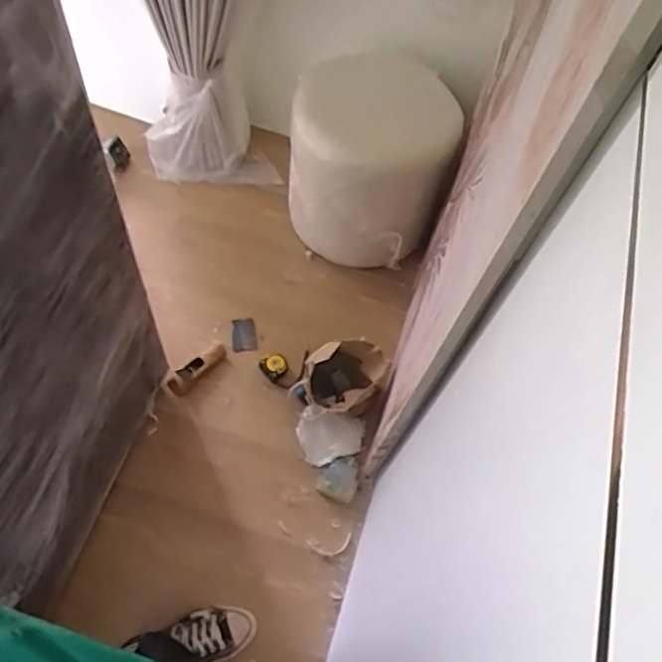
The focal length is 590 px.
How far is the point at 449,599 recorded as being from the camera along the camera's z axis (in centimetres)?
95.4

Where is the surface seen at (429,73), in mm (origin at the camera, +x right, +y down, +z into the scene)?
(219, -571, 1303)

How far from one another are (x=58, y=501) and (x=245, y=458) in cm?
49.0

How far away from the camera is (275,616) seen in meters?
1.328

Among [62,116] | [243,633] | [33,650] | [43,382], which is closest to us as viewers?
[33,650]

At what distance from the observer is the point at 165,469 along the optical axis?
4.705 feet

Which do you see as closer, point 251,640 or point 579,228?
point 579,228

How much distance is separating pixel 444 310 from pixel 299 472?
66.6 centimetres

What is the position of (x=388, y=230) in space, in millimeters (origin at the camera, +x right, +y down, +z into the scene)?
(151, -266, 1551)

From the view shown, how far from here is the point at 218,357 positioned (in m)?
1.574

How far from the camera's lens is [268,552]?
54.52 inches

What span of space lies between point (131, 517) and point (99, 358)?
546 millimetres

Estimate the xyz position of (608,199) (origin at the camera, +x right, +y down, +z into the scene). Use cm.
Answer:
(25.2, -11.9, 53.3)

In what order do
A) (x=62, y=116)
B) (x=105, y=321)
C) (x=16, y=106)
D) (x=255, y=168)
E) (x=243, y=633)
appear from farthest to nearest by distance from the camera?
1. (x=255, y=168)
2. (x=243, y=633)
3. (x=105, y=321)
4. (x=62, y=116)
5. (x=16, y=106)

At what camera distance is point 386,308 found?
1.810 metres

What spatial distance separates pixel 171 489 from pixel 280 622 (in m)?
0.397

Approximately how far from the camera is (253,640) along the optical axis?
4.242 ft

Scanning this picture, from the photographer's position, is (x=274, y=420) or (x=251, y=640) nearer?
(x=251, y=640)

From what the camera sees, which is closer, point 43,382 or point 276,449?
point 43,382

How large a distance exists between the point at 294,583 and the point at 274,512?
167mm

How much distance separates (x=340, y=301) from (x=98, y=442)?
2.783 feet

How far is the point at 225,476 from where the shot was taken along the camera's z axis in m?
1.457

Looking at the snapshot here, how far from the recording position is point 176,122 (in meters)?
1.730
